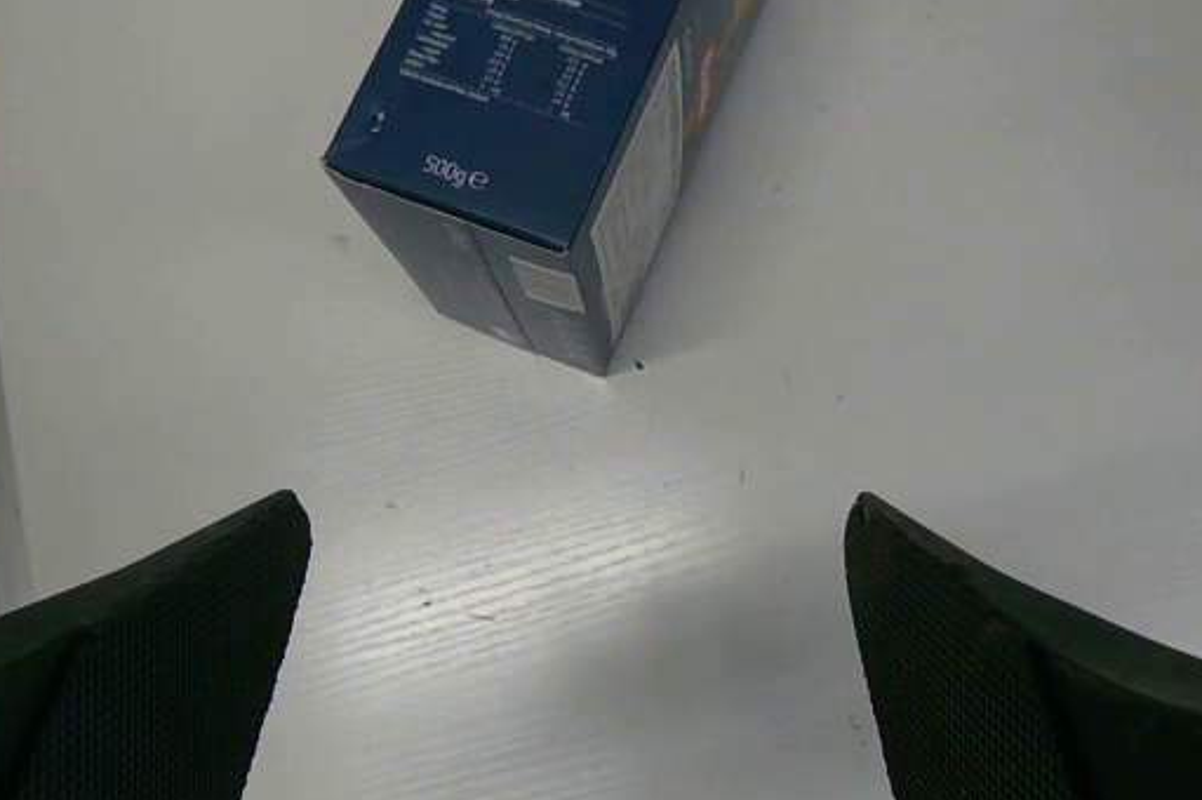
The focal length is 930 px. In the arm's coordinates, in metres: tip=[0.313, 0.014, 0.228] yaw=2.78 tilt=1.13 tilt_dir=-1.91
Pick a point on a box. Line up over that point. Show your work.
Box: pixel (521, 135)
Going straight down, the gripper lands at: (622, 584)
Offset right in the image: about -0.022 m
Offset up in the image: about 0.112 m
Image right, in the arm's axes = (cos(yaw), sin(yaw)) = (cos(2.78), sin(2.78)) = (-0.935, 0.354)
Image up, in the arm's axes = (-sin(yaw), cos(yaw)) = (-0.354, -0.935)
Move = offset right * image right + offset up * image up = -0.022 * (-0.935, 0.354) + 0.112 * (-0.354, -0.935) = (-0.019, -0.113) m
Goal = tip + move = (0.313, 0.014) + (-0.019, -0.113) = (0.294, -0.099) m
Distance to move = sqrt((-0.019)^2 + (-0.113)^2) = 0.115 m
Already lined up (within 0.02 m)? 0.115 >= 0.02, so no
